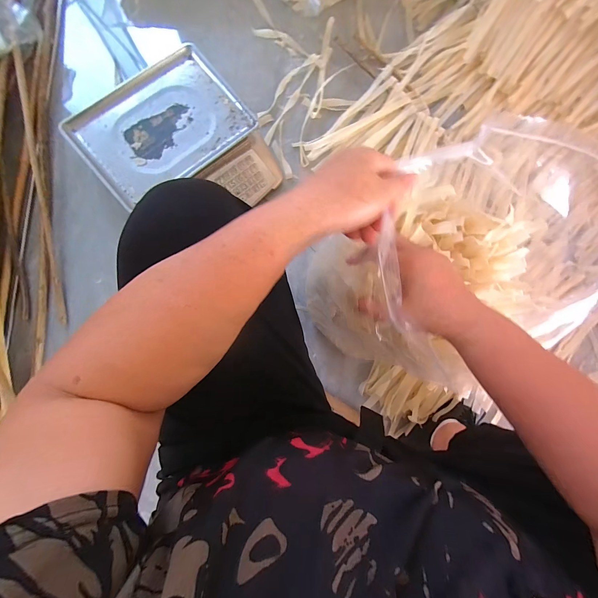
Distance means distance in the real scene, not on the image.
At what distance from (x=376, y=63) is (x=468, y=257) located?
681 mm

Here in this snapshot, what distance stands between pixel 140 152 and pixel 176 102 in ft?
0.447

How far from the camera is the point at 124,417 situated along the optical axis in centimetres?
19.3

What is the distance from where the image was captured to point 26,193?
2.110 ft

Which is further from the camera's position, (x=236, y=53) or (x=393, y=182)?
(x=236, y=53)

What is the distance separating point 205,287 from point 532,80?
1067mm

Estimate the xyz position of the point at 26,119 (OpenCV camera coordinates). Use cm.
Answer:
(-60.6, -39.9, 63.8)

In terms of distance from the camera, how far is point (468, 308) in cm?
26.7

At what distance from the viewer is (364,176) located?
0.680ft

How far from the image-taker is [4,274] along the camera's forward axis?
0.614 meters

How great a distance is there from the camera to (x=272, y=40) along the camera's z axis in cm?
76.7

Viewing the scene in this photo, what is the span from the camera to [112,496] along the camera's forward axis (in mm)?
146

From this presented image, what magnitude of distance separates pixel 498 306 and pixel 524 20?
876 mm

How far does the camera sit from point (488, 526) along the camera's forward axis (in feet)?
0.633

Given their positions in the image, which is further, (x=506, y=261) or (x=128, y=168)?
(x=128, y=168)

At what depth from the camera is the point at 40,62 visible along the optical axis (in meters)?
0.666

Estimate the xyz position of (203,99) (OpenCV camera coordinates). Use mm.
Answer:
(-210, -437, 629)

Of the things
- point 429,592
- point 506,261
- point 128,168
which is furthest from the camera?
point 128,168

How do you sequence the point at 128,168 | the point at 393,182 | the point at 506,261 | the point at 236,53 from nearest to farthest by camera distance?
1. the point at 393,182
2. the point at 506,261
3. the point at 128,168
4. the point at 236,53

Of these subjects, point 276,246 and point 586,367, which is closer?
point 276,246

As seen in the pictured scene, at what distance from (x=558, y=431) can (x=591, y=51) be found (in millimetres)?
1037

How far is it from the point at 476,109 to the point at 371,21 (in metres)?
0.394

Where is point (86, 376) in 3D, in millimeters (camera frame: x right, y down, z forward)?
(-137, 50, 185)
